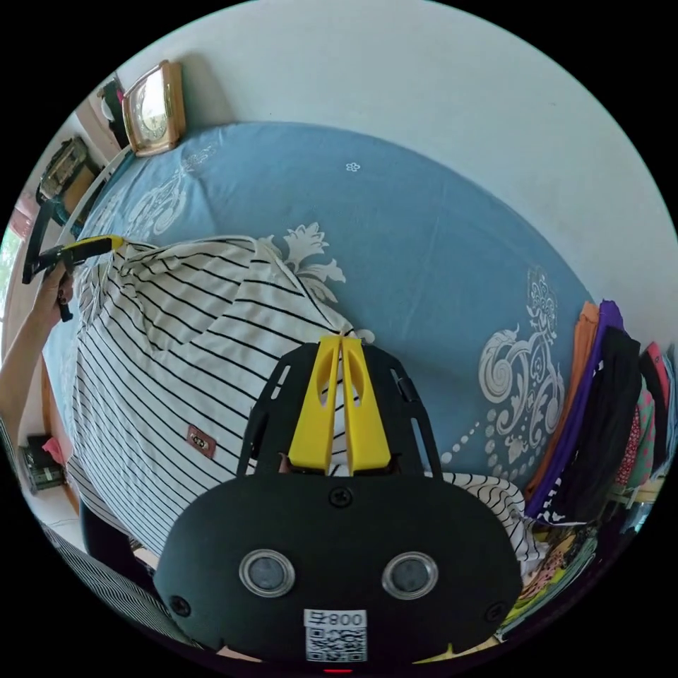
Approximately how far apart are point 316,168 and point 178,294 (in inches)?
15.29

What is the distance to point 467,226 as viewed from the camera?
0.326m

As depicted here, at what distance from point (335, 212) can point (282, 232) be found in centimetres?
10.4

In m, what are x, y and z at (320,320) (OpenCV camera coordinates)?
(-0.031, -0.038, 0.293)

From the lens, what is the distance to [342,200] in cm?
32.3

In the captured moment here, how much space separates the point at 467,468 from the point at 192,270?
0.614 m

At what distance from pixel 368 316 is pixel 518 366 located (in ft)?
1.028

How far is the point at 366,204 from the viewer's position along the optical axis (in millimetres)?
323

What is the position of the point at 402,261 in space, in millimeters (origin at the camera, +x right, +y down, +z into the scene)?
(103, -143, 311)

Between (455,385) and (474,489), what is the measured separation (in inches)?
7.71

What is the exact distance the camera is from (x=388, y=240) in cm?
31.5

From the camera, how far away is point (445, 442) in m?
0.276

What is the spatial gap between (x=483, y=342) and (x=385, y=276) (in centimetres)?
20.7

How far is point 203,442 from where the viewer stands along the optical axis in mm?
260

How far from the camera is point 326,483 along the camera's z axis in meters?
0.048

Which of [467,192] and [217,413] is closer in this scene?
[217,413]

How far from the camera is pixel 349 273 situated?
305 mm

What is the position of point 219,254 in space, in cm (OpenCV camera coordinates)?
(-22.2, -16.6, 30.1)

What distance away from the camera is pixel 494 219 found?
0.335 meters
